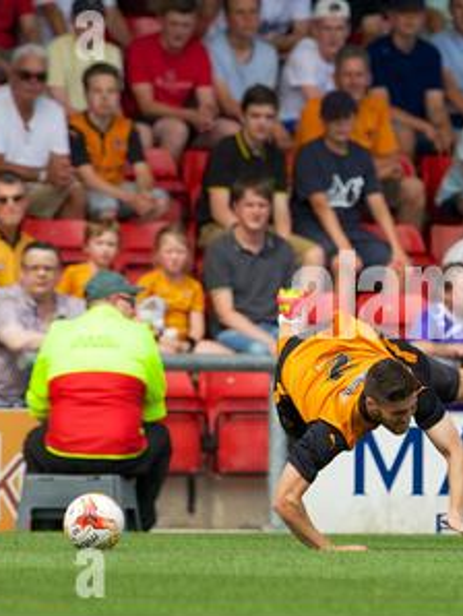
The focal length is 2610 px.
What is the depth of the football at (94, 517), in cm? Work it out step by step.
Opposite edges: (63, 520), (125, 520)
Physical size ≈ 30.0 cm
Size in the image = 125 - 63 = 62 px
Depth = focal length * physical size / size in the image = 2610 * 30.0 / 62 = 1262.9 cm
